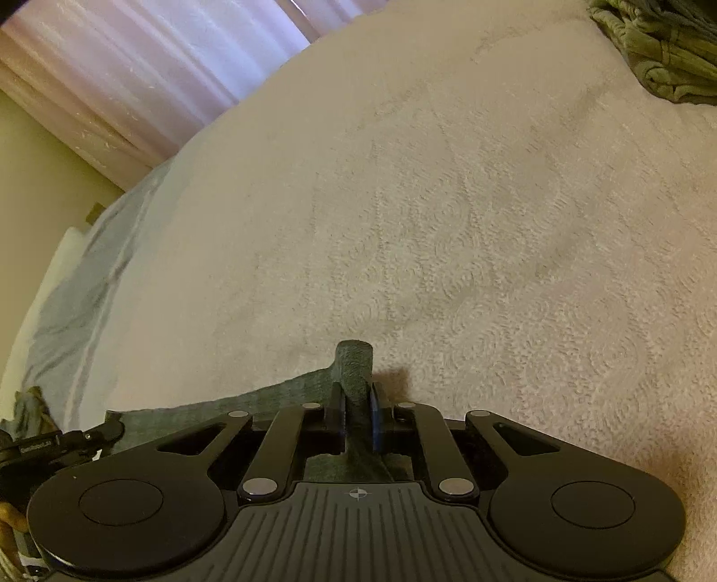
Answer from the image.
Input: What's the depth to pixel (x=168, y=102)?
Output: 101.4 centimeters
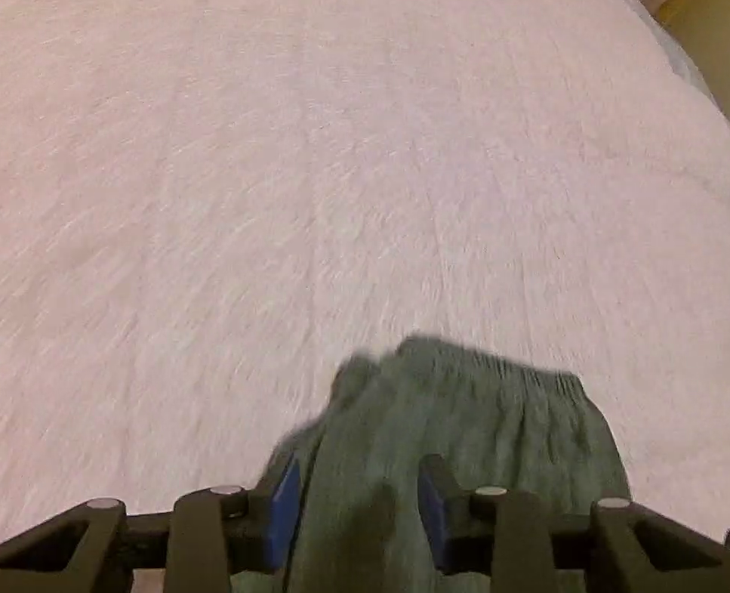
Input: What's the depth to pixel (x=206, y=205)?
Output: 23.1 centimeters
